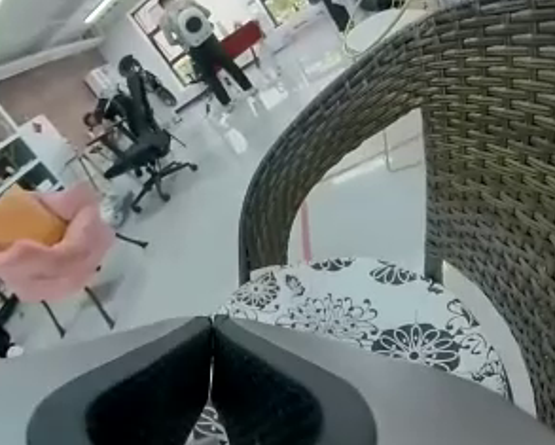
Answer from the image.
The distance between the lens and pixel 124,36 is 396.2 centimetres.
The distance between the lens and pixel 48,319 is 160.9 centimetres.
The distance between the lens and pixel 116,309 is 133.1 centimetres.
